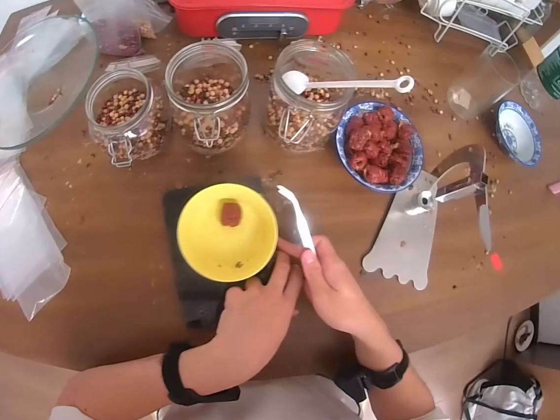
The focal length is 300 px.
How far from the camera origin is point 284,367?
43.7 cm

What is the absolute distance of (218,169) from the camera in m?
0.439

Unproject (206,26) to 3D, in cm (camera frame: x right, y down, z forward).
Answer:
(-11.7, -29.7, 41.9)

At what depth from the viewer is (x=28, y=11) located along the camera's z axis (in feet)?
1.493

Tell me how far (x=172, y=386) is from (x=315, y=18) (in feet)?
1.837

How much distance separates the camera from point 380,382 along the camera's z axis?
13.45 inches

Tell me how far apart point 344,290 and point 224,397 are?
18.6 centimetres

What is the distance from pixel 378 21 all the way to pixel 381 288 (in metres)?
0.531

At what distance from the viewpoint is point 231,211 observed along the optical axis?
394 millimetres

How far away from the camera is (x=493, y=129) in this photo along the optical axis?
1.692 feet

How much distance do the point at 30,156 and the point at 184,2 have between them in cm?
37.7

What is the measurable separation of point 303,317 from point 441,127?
0.421m

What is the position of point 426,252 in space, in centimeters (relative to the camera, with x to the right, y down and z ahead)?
(23.7, 7.3, 45.0)

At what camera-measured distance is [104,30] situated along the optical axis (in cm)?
39.8

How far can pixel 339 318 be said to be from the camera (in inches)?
12.80

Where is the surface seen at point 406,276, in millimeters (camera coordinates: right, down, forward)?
(198, 107, 442)

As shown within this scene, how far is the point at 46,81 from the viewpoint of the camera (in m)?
0.414

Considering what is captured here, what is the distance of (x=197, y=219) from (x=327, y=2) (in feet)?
1.321
